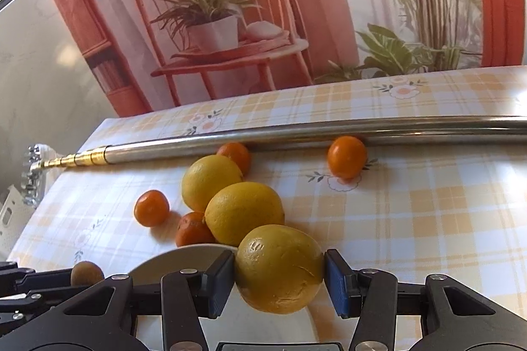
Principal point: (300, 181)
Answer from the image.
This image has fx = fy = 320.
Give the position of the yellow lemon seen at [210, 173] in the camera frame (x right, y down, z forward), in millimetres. (-61, -9, 273)
